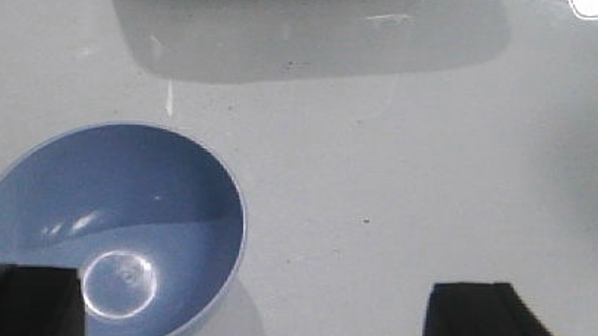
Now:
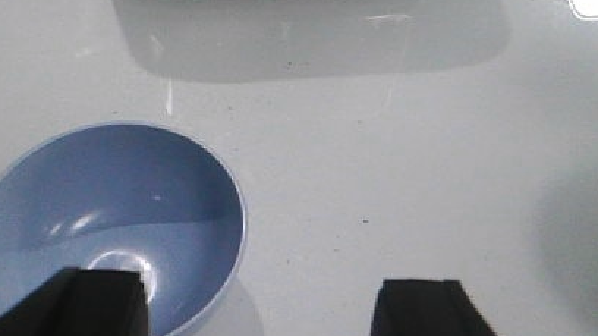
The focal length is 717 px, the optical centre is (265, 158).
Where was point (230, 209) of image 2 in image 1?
[230, 209]
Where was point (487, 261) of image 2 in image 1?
[488, 262]
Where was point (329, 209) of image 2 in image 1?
[329, 209]
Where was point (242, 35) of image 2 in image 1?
[242, 36]
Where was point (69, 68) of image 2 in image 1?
[69, 68]
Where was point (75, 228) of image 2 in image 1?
[75, 228]
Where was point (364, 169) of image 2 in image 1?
[364, 169]
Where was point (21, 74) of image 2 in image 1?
[21, 74]
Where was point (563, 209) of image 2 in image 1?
[564, 209]
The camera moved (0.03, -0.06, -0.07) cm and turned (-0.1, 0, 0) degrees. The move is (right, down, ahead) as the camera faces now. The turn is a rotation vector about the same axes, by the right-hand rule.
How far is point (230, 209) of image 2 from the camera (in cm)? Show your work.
In image 1: (230, 209)
Lens distortion: small
With the camera's turn undone = (230, 209) rotated by (0.1, 0, 0) degrees = (230, 208)
Disparity in y = 208 - 209 = -1 px, too small to triangulate
Depth ≈ 38.2 cm
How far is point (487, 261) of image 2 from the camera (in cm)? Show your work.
In image 1: (488, 262)
Lens distortion: small
With the camera's turn undone = (488, 262) rotated by (0.1, 0, 0) degrees = (488, 261)
Disparity in x = 488 - 487 = 1 px, too small to triangulate
Depth ≈ 40.4 cm
